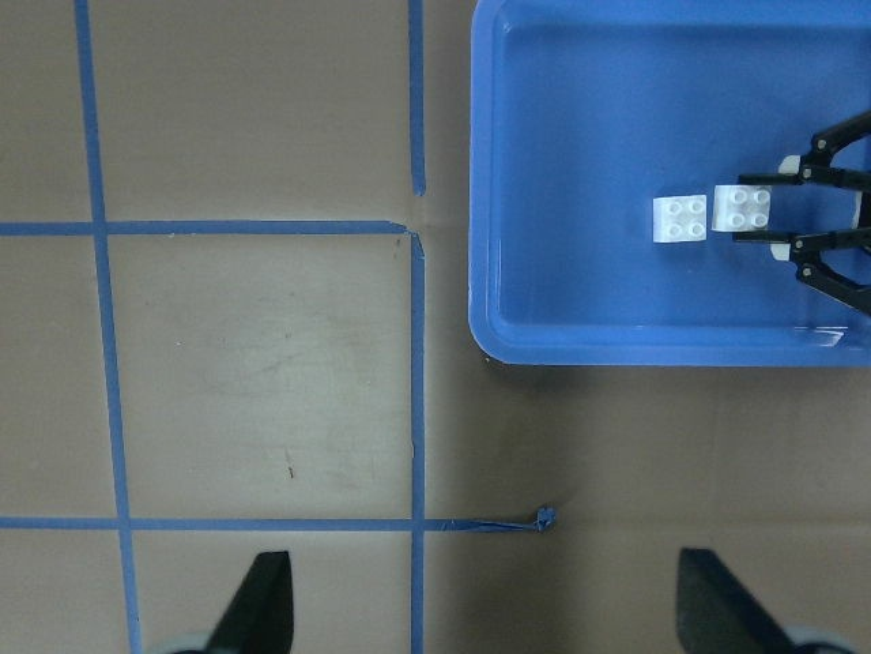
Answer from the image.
From the current fingertip position, the block at (682, 214) is reached by moving 159mm right, 106mm up and 305mm forward.
The side-to-side move that centers the gripper on the blue tray at (613, 105) is 111mm right.
